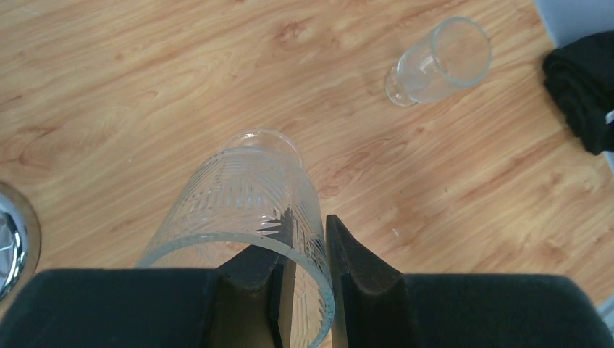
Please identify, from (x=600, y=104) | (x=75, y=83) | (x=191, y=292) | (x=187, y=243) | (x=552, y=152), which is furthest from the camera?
(x=552, y=152)

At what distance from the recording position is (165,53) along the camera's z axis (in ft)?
1.141

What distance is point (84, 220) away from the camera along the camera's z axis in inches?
12.89

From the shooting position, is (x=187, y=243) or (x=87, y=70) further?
(x=87, y=70)

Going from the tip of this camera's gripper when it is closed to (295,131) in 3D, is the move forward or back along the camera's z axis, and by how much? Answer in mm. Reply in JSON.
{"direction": "forward", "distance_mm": 228}

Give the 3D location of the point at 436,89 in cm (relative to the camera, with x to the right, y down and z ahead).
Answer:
(12.8, -9.0, 32.1)

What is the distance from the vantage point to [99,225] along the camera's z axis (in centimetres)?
33.0

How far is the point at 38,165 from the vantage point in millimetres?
320

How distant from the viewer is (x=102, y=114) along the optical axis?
0.333m

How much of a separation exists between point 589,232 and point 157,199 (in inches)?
23.86

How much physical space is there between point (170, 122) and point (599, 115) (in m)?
0.552

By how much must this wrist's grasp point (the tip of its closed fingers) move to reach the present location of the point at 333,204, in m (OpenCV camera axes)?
(0.026, 0.014, 0.236)

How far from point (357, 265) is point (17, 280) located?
38.3 centimetres

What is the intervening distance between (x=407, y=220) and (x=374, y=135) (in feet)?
0.389

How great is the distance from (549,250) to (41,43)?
688 millimetres

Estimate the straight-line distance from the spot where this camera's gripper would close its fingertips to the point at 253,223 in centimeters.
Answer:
5.3

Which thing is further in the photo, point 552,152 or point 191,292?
point 552,152

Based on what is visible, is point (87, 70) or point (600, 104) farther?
point (600, 104)

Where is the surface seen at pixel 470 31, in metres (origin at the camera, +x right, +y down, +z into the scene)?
(0.156, -0.144, 0.306)

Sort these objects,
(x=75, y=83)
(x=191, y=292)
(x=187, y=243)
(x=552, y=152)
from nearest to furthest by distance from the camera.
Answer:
(x=191, y=292) < (x=187, y=243) < (x=75, y=83) < (x=552, y=152)

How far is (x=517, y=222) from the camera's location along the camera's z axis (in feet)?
1.448

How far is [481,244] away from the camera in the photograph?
16.86 inches

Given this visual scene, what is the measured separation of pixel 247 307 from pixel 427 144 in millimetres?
407

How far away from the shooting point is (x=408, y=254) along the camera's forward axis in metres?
0.404

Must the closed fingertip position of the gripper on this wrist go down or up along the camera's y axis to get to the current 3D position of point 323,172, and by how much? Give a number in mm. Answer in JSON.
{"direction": "up", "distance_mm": 24}

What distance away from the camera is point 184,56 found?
352 mm

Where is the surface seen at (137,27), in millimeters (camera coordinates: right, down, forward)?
(-193, -166, 342)
